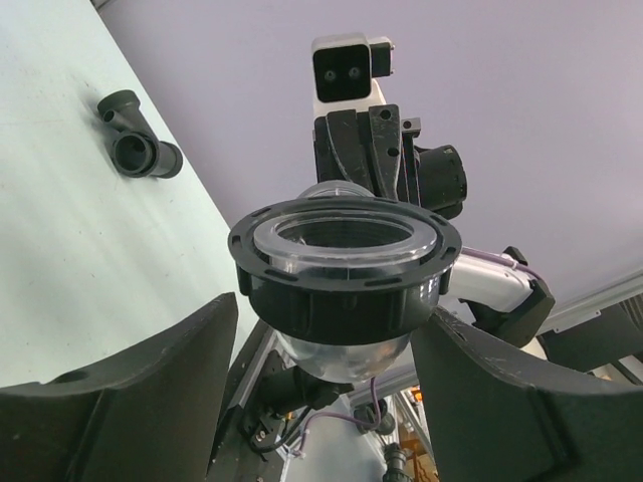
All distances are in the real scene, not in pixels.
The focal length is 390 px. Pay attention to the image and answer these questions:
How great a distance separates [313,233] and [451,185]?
0.765ft

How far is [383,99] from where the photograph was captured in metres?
0.304

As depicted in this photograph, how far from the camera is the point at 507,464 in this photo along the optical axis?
2.82 inches

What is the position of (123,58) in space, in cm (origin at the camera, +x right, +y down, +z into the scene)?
(-37.0, -34.5, 72.1)

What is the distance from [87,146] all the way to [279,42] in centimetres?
42.6

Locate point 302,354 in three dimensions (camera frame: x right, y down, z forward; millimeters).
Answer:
(-6, 32, 116)

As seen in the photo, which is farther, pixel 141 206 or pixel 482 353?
pixel 141 206

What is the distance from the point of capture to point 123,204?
0.528m

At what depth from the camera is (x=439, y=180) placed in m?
0.332

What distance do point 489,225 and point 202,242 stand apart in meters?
0.581

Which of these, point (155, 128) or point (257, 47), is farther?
point (257, 47)

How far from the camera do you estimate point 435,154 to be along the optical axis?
13.49 inches

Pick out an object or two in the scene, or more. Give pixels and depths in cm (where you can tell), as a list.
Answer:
- black ring nut [342, 286]
- dark grey T-shaped fitting [136, 148]: 55.7 cm

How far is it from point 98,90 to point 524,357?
0.696m

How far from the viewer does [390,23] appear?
2.441 ft

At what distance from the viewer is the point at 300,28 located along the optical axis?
0.756 m

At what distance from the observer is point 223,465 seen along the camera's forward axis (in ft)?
1.529

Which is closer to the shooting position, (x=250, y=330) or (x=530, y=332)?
(x=530, y=332)
